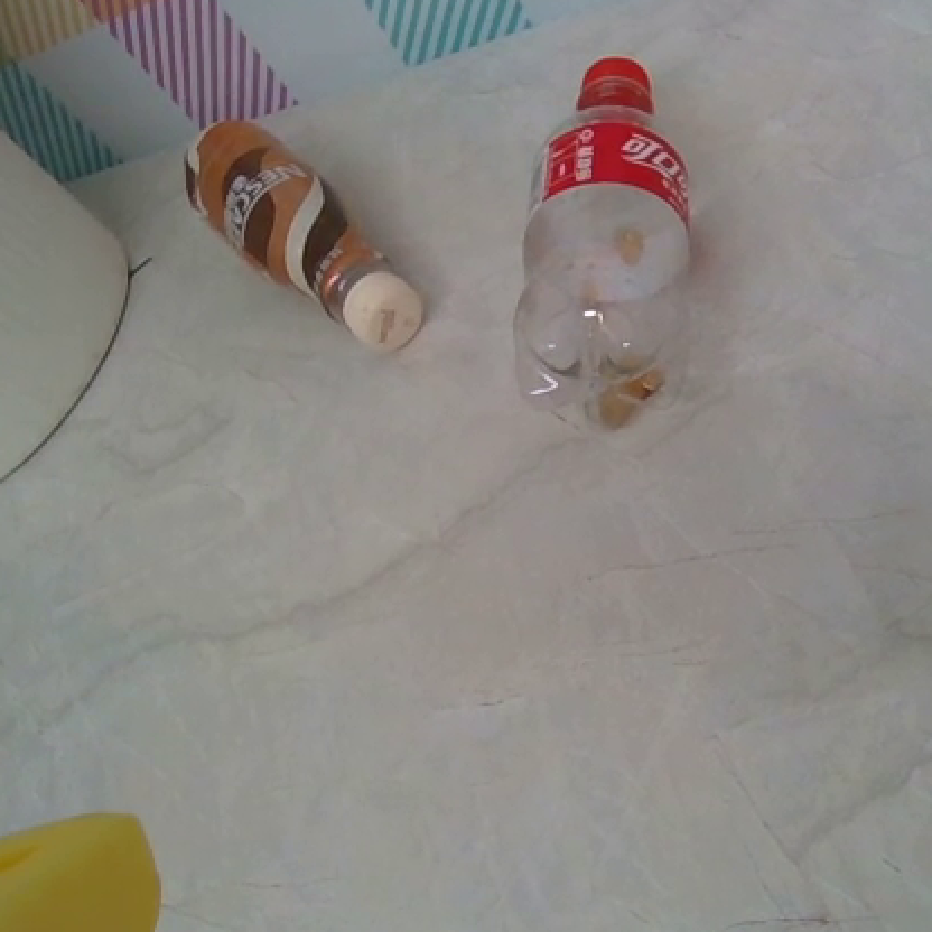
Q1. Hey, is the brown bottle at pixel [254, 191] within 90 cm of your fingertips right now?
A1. Yes.

